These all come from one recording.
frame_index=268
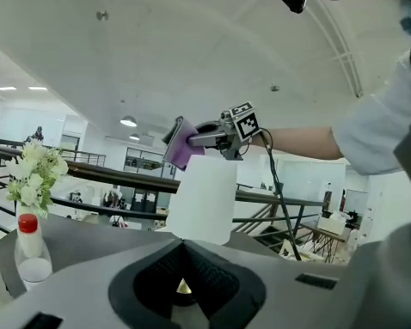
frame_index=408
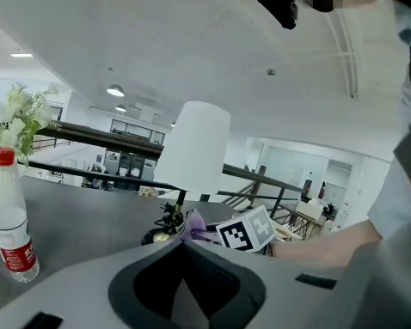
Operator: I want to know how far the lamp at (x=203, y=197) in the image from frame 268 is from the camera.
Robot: 0.8 feet
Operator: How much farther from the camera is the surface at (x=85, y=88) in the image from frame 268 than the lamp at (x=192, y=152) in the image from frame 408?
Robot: 6.4 feet
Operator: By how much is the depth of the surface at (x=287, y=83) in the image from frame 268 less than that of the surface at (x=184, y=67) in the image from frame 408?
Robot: 1.7 feet
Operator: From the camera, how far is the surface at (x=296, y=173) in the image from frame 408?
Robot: 14.5 feet
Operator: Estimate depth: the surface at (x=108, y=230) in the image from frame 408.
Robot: 0.9 feet
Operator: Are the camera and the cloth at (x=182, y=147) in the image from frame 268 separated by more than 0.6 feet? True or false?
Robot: True
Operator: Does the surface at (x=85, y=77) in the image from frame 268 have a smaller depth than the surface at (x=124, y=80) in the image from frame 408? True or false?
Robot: True
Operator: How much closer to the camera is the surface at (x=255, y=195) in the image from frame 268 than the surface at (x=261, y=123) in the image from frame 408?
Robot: 8.9 feet
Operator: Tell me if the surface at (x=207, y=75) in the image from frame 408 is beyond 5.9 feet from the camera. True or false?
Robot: True
